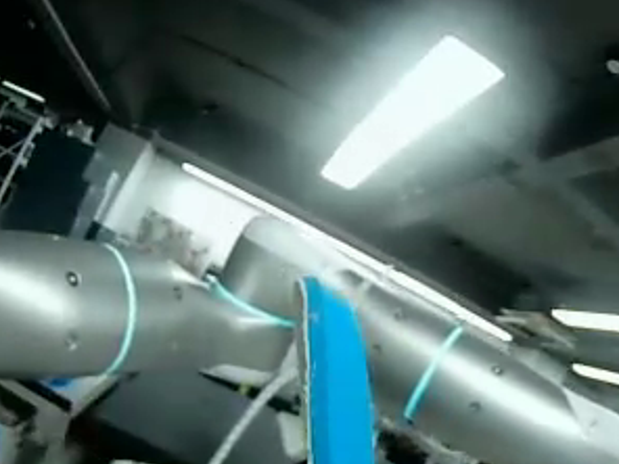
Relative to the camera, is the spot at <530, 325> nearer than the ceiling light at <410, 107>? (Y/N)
N
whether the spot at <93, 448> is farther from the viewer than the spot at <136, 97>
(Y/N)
N
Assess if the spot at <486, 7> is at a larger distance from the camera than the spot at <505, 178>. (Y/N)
N
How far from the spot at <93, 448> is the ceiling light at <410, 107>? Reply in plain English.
It's about 7.0 ft.
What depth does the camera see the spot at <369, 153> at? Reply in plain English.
9.5 ft.
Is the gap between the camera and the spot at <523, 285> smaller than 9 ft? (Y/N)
N
